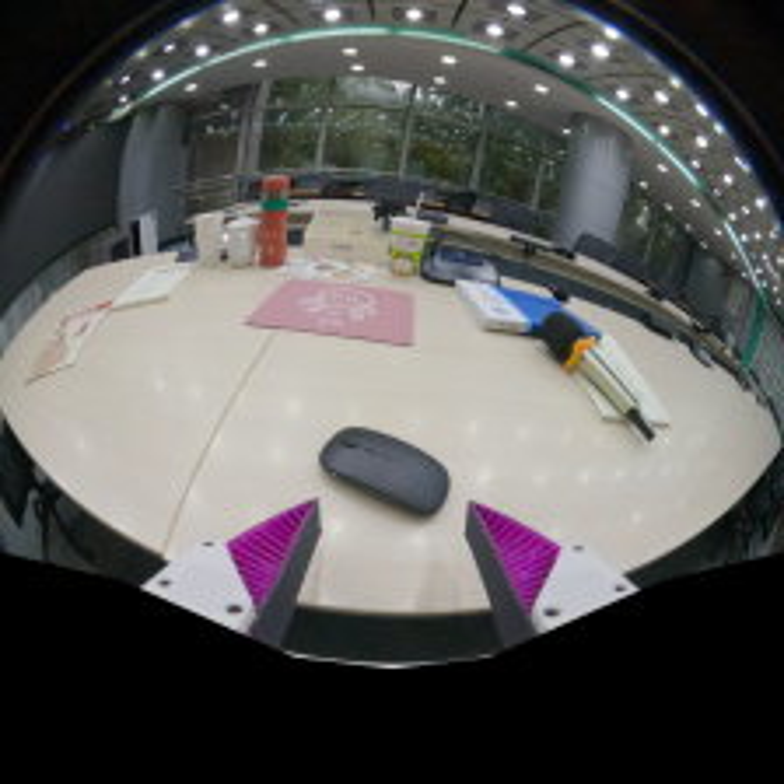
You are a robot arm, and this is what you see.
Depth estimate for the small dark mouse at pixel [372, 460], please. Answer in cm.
Roughly 23.6 cm.
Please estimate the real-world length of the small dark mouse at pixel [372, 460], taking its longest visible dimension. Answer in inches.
Roughly 4.1 in.
